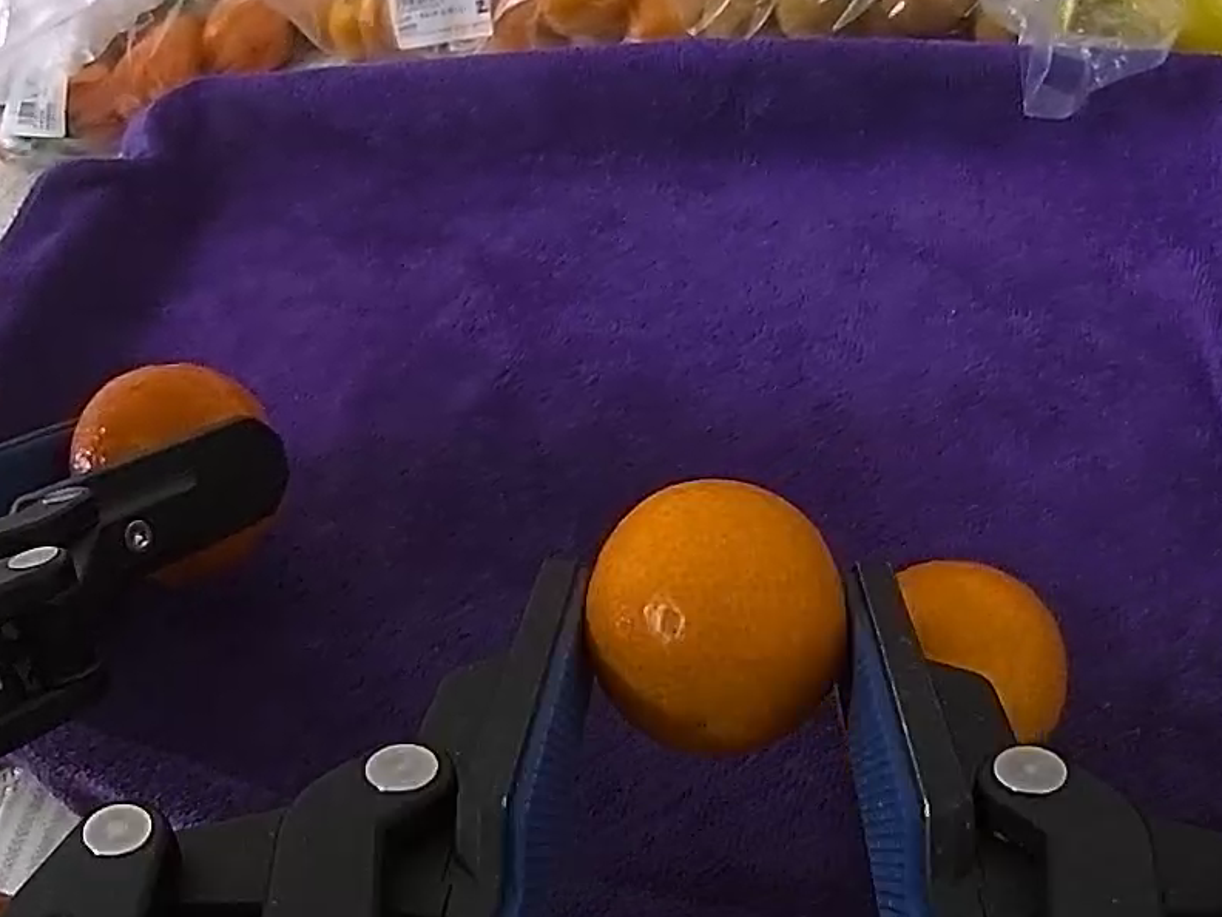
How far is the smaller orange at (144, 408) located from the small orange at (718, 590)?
121 mm.

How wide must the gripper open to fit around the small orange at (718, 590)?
29 mm.

